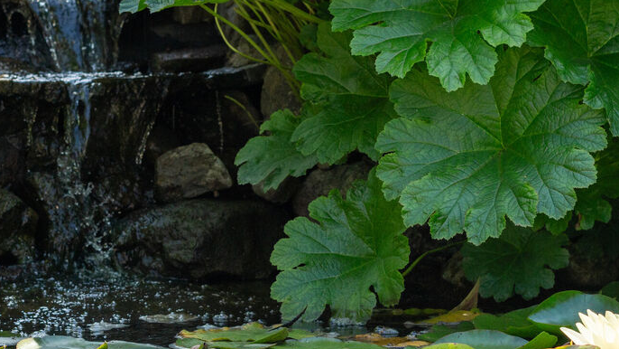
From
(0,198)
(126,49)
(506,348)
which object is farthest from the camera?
(126,49)

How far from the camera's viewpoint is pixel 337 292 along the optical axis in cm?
263

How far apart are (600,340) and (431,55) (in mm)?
826

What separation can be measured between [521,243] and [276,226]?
1.45 metres

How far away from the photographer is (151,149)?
4.39 metres

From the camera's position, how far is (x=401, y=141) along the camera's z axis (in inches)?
99.3

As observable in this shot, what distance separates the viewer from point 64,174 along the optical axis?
4.25m

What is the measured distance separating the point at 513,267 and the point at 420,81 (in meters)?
0.60

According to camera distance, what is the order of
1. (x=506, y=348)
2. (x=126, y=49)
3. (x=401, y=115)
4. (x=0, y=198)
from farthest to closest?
(x=126, y=49)
(x=0, y=198)
(x=401, y=115)
(x=506, y=348)

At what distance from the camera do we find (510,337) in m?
2.20

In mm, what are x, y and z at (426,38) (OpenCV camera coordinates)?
(267, -314, 2451)

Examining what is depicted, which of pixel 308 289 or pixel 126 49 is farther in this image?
pixel 126 49

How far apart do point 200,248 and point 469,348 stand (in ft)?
6.61

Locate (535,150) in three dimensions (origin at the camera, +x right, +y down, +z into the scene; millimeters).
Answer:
(517, -56, 2481)

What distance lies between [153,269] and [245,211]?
16.7 inches

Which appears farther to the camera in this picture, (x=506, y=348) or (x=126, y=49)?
(x=126, y=49)

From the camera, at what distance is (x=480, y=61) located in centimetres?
238

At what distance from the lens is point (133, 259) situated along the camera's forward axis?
13.3 feet

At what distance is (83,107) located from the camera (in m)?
4.24

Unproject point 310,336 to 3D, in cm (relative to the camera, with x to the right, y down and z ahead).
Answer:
(0, 39, 253)

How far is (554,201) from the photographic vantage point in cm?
240

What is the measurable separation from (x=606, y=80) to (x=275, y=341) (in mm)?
998

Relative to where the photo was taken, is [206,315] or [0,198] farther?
[0,198]
